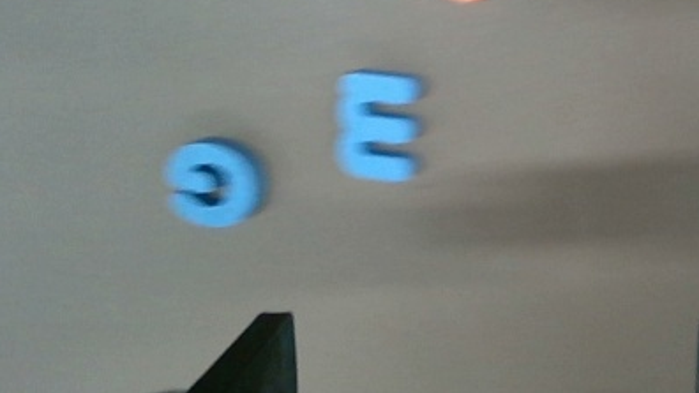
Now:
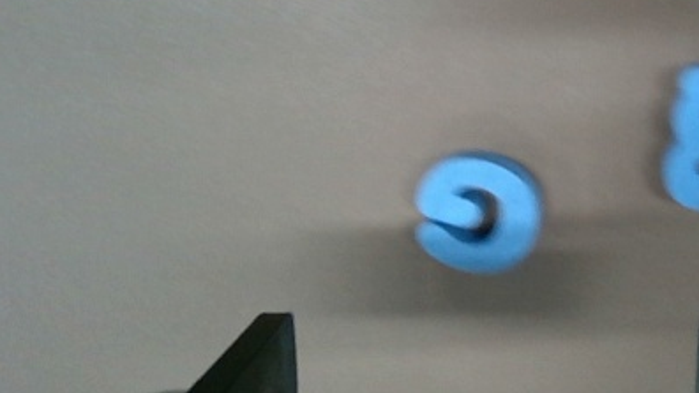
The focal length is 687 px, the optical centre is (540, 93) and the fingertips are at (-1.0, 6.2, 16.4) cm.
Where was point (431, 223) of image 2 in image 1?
[177, 192]
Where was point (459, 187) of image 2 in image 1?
[196, 165]
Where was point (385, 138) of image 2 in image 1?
[141, 130]
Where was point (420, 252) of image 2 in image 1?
[170, 215]
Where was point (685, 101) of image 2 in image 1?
[344, 99]
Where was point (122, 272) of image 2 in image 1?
out of view
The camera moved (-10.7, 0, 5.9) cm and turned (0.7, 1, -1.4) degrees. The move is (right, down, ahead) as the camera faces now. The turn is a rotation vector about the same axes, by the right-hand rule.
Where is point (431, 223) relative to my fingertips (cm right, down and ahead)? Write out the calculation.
In image 1: (177, 192)
Lens distortion: small
With the camera's turn undone = (177, 192) rotated by (-0.7, -1, 1.4) degrees = (158, 192)
Disparity in x = 158 − 431 = -273 px
Pixels from centre = 158 − 540 = -382 px
Depth = (focal length × move right − pixels from centre × move ahead) / disparity = (687 × (-10.7) − (-382) × 5.9) / (-273) = (-7350.9 − (-2253.8)) / (-273) = -5097.1 / (-273) = 18.7 cm
Right of the camera = (x − centre x) × depth / focal length = (431 − 540) × 18.7 / 687 = -3.0 cm
Down from the camera = (y − centre y) × depth / focal length = (223 − 93) × 18.7 / 687 = 3.5 cm
Offset = (right, down, depth) − fingertips = (-3.0, 3.5, 18.7) − (-1.0, 6.2, 16.4) = (-2.0, -2.7, 2.3) cm
Is that point where the fingertips would close? no
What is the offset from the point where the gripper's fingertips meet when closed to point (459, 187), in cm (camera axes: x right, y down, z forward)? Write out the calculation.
In image 1: (196, 165)
Lens distortion: small
With the camera's turn undone = (196, 165) rotated by (-0.7, -1, 1.4) degrees = (179, 166)
Disparity in x = 179 − 459 = -280 px
Pixels from centre = 179 − 540 = -361 px
Depth = (focal length × move right − pixels from centre × move ahead) / disparity = (687 × (-10.7) − (-361) × 5.9) / (-280) = (-7350.9 − (-2129.9)) / (-280) = -5221 / (-280) = 18.6 cm
Right of the camera = (x − centre x) × depth / focal length = (459 − 540) × 18.6 / 687 = -2.2 cm
Down from the camera = (y − centre y) × depth / focal length = (187 − 93) × 18.6 / 687 = 2.5 cm
Offset = (right, down, depth) − fingertips = (-2.2, 2.5, 18.6) − (-1.0, 6.2, 16.4) = (-1.2, -3.7, 2.2) cm
Is that point where the fingertips would close? no
